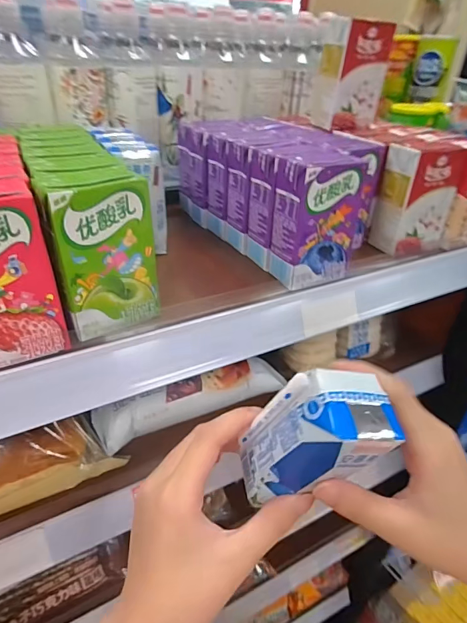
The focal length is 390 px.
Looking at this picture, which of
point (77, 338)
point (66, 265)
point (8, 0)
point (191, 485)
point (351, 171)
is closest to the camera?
point (191, 485)

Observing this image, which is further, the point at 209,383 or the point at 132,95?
the point at 132,95

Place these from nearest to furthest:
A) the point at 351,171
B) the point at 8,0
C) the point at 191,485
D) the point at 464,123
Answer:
1. the point at 191,485
2. the point at 351,171
3. the point at 8,0
4. the point at 464,123

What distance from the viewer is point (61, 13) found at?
42.7 cm

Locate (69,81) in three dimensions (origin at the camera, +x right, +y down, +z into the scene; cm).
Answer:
(-18.3, -25.5, 43.6)

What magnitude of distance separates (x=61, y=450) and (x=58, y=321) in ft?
0.514

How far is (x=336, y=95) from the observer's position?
0.439 m

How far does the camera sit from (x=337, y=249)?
353 millimetres

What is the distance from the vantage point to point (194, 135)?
43.5 centimetres

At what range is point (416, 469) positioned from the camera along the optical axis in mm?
222

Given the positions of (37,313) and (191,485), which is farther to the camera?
(37,313)

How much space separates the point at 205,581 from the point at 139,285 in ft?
0.620

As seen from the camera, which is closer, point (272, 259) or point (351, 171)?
point (351, 171)

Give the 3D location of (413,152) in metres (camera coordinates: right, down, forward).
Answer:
(0.169, -0.149, 0.369)

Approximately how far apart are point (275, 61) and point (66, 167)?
16.37 inches

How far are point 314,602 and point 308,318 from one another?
2.940 feet

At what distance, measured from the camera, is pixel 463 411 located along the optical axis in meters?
0.549

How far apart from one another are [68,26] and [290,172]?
330 mm

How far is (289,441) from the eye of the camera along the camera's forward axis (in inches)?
8.58

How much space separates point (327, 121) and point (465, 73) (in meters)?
2.015

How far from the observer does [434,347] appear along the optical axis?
55.3cm

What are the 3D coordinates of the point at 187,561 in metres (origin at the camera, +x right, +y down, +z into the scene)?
(-0.025, 0.136, 0.213)

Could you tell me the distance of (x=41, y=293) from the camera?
246 mm
